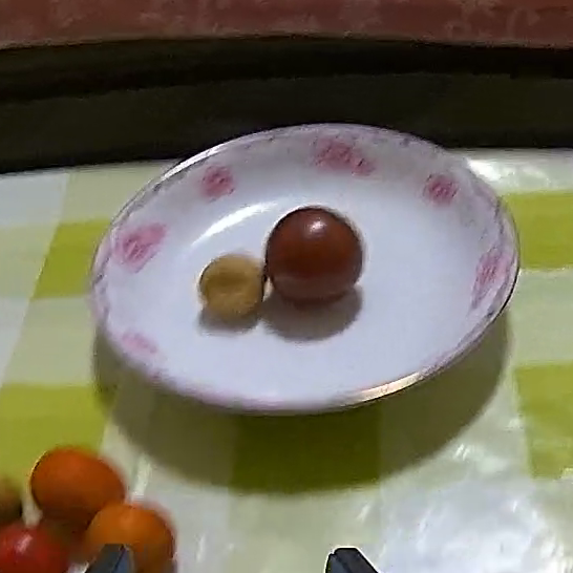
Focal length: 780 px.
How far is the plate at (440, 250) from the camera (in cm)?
33.2
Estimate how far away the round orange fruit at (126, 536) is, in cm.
26.3
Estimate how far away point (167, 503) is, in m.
0.290
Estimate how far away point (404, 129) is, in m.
0.400
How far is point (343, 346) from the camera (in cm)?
32.1
